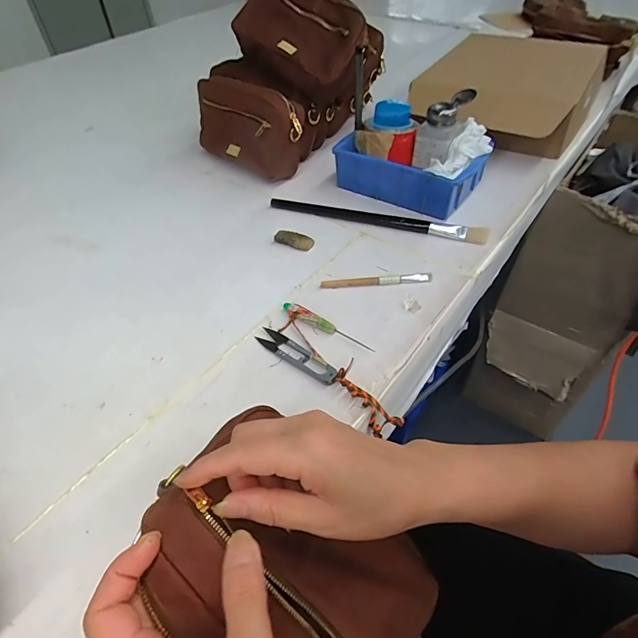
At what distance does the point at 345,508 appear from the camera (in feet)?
0.745

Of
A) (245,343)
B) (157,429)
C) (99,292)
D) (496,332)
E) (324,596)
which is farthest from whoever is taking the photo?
(496,332)

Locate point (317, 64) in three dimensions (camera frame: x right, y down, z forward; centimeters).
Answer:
(-0.2, -38.6, 64.2)

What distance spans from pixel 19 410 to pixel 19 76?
64.9 centimetres

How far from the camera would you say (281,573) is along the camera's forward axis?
249 mm

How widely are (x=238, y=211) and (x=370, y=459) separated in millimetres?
488

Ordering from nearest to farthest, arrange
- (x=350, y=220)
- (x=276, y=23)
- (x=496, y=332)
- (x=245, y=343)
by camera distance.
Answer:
1. (x=245, y=343)
2. (x=350, y=220)
3. (x=276, y=23)
4. (x=496, y=332)

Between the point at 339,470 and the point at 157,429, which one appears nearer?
the point at 339,470

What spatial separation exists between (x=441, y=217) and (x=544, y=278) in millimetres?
405

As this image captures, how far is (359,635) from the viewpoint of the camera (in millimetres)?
250

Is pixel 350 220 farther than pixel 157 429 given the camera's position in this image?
Yes

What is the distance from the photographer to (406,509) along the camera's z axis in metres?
0.236

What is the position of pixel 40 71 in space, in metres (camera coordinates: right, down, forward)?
(-0.487, -0.433, 0.742)

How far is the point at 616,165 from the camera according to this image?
926 millimetres

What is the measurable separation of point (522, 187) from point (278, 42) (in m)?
0.483

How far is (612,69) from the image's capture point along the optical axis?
36.49 inches

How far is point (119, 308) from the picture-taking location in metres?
0.491

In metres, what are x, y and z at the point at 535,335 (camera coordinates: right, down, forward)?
(0.491, 0.038, 0.962)

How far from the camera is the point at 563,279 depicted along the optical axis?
0.857 m

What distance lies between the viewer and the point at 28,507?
34.2cm

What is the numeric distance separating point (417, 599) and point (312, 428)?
15.5 cm

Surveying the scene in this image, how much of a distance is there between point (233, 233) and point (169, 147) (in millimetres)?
318
